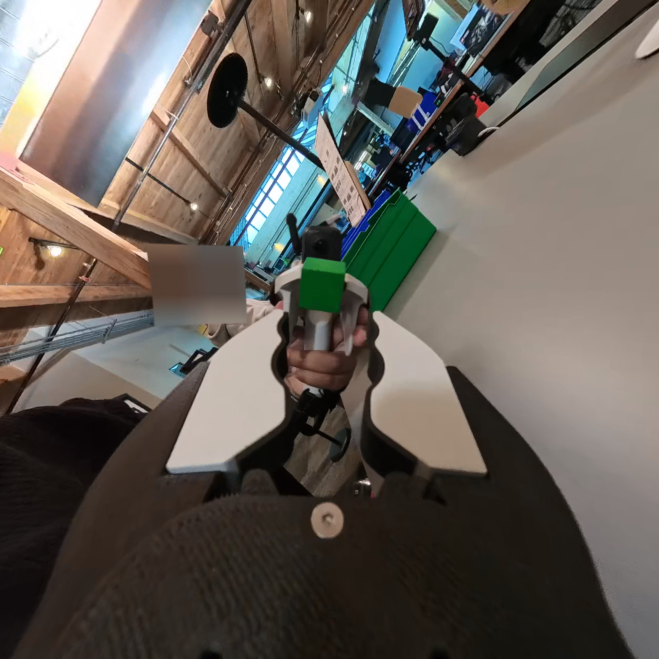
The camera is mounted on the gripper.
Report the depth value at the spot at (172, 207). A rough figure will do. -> Approximately 456 cm
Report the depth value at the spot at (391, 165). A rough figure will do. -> Approximately 405 cm
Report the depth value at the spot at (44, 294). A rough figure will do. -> Approximately 307 cm
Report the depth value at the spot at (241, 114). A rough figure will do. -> Approximately 448 cm
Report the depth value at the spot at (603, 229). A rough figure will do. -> Approximately 19 cm
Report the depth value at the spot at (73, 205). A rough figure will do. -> Approximately 203 cm
